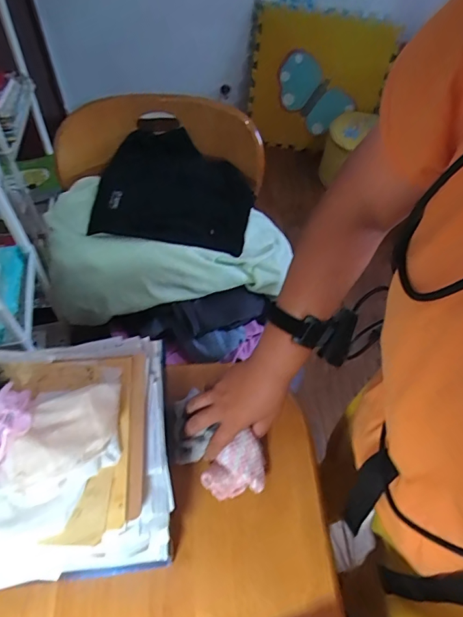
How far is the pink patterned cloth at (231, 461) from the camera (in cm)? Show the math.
Endpoints: (210, 493), (260, 442)
True size ≈ 9.0 cm
Size in the image = √((260 - 210)² + (493 - 442)²) = 71 px
Focal length ≈ 430 px
Depth = focal length · true size / size in the image = 430 · 9.0 / 71 = 54.5 cm
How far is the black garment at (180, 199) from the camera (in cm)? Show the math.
Endpoints: (100, 177), (254, 199)
True size ≈ 28.5 cm
Size in the image = √((254 - 100)² + (199 - 177)²) = 156 px
Depth = focal length · true size / size in the image = 430 · 28.5 / 156 = 78.6 cm
